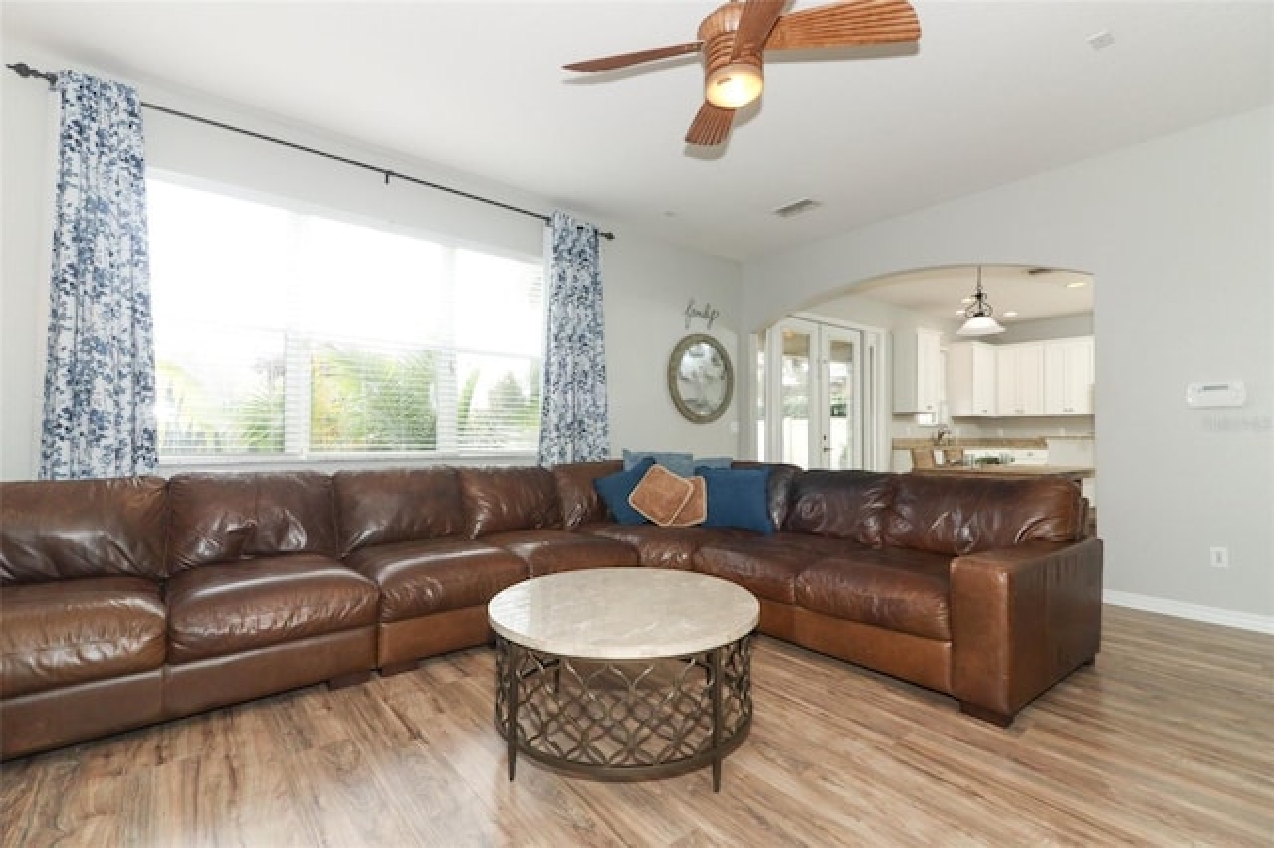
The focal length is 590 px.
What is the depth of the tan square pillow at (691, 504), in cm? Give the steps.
Edge pixels: (701, 475), (685, 527)
Real size ≈ 35.9 cm
Size in pixels = √((701 - 685)² + (527 - 475)²) = 54 px
Distance = focal length × real size / size in pixels = 590 × 35.9 / 54 = 392.2 cm
